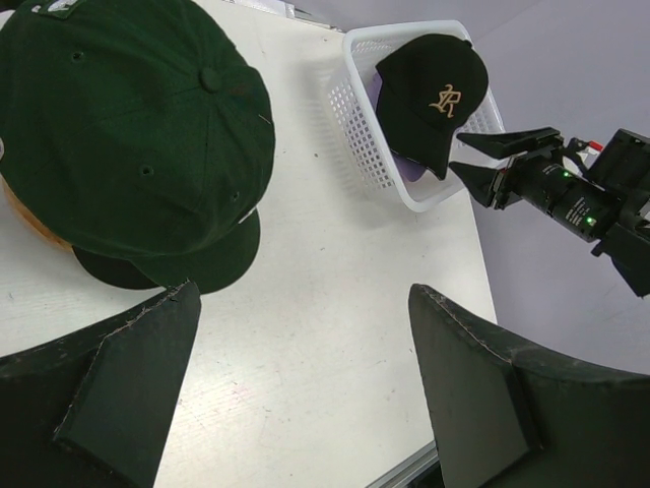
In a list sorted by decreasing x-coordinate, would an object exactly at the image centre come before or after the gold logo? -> after
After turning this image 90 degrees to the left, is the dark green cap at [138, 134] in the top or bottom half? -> bottom
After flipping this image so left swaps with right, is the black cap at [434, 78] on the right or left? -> left
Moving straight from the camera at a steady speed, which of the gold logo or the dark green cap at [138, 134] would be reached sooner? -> the dark green cap
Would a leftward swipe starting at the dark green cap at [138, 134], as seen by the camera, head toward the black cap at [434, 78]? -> no
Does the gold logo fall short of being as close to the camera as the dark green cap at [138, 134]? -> yes
